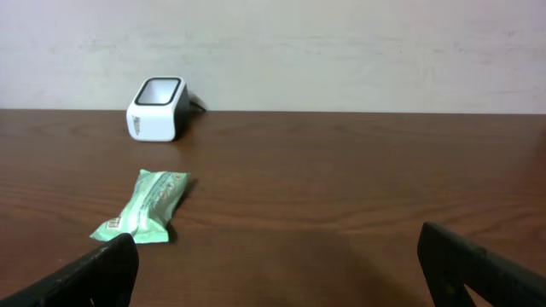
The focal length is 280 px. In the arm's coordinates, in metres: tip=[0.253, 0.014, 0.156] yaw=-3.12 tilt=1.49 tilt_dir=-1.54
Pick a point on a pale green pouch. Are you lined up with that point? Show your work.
Pale green pouch: at (145, 217)
Where the gripper would land if it went straight down: below the picture
Gap right in the picture: about -0.132 m
Gap up in the picture: about 0.148 m
Picture right, in the arm's axes = (cos(yaw), sin(yaw)) = (cos(-3.12), sin(-3.12)) = (-1.000, -0.022)
Picture up, in the arm's axes = (-sin(yaw), cos(yaw)) = (0.022, -1.000)
Move = gap right * picture right + gap up * picture up = -0.132 * (-1.000, -0.022) + 0.148 * (0.022, -1.000) = (0.135, -0.145) m
New position = tip + move = (0.253, 0.014) + (0.135, -0.145) = (0.388, -0.131) m
Distance to move = sqrt(0.135^2 + (-0.145)^2) = 0.198 m
Lined up (within 0.02 m)? 0.198 >= 0.02, so no
